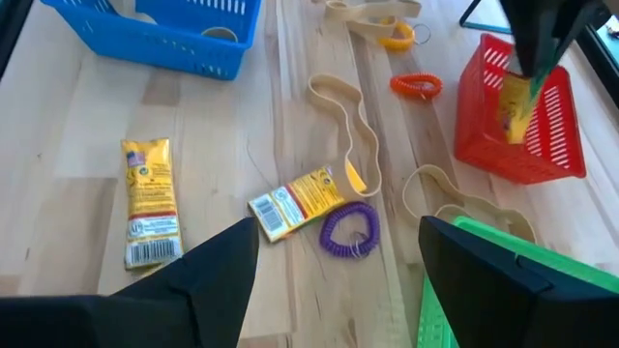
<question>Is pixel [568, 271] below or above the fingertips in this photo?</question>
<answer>Pixel [568, 271] appears below the fingertips in the photo.</answer>
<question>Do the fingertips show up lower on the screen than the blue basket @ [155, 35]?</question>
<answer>Yes.</answer>
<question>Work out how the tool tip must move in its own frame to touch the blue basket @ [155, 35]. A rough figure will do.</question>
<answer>I'd say 14 cm to the left, 7 cm up and 17 cm forward.</answer>
